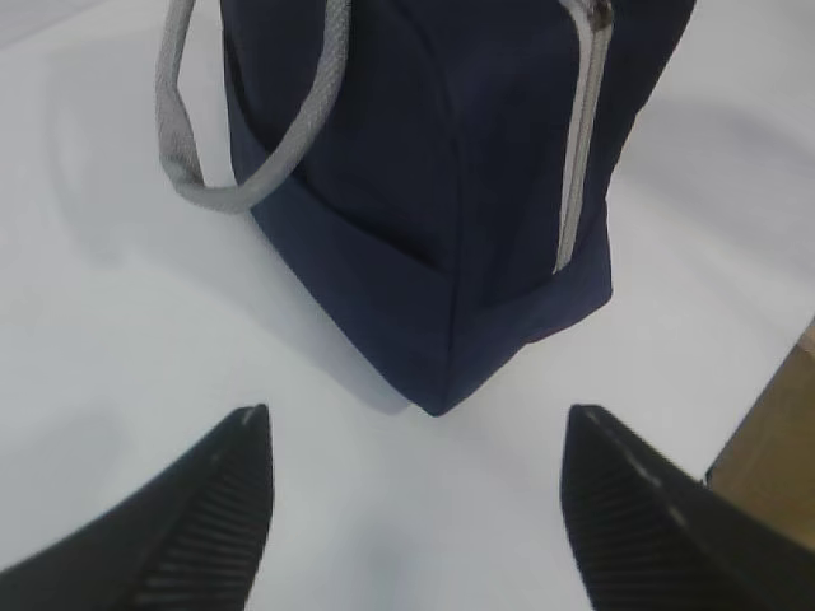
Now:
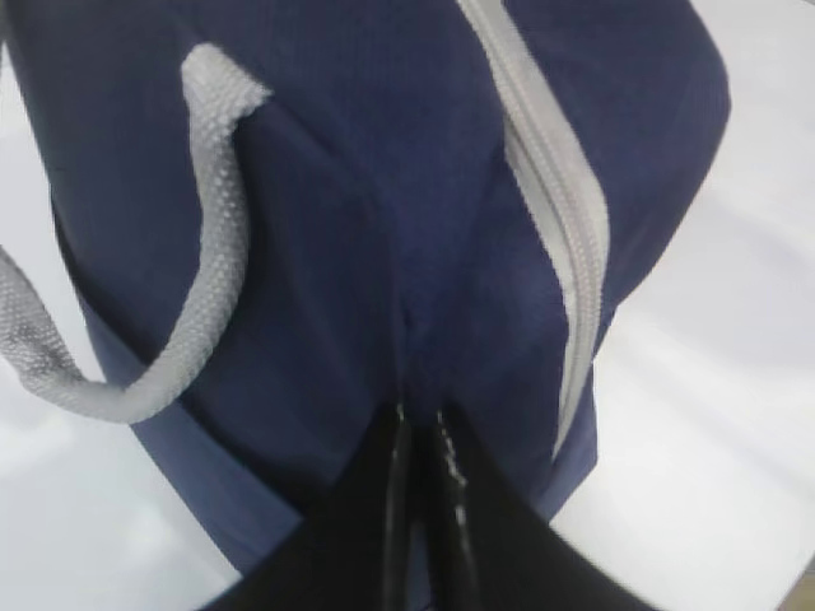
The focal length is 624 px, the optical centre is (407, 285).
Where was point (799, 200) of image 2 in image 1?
[779, 94]
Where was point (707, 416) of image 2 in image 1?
[701, 276]
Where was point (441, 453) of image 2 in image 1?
on the gripper
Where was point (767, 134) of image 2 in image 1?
[755, 33]
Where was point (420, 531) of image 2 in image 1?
on the gripper
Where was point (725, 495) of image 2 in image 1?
[713, 331]
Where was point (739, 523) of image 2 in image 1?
[723, 349]
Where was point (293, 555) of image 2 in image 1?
on the gripper
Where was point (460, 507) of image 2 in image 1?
on the gripper
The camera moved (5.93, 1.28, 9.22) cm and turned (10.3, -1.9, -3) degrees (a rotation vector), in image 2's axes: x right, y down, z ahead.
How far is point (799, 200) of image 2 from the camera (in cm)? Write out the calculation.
Match in image 1: (779, 94)
Lens distortion: small
With the camera's turn undone = (779, 94) rotated by (-10.3, 1.9, 3) degrees = (800, 229)
Parallax in y = 229 - 200 = 29 px
Pixels from centre = 229 - 285 = -56 px
Depth = (focal length × move down - pixels from centre × move ahead) / parallax = (624 × 1.28 - (-56) × 9.22) / 29 = (798.72 - (-516.32)) / 29 = 1315.04 / 29 = 45.3 cm
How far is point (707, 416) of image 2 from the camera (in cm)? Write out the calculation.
Match in image 1: (701, 276)
Lens distortion: small
With the camera's turn undone = (701, 276) rotated by (-10.3, 1.9, 3) degrees = (729, 406)
Parallax in x = 729 - 707 = 22 px
Pixels from centre = 729 - 407 = 322 px
Depth = (focal length × move right - pixels from centre × move ahead) / parallax = (624 × 5.93 - 322 × 9.22) / 22 = (3700.32 - 2968.84) / 22 = 731.48 / 22 = 33.2 cm
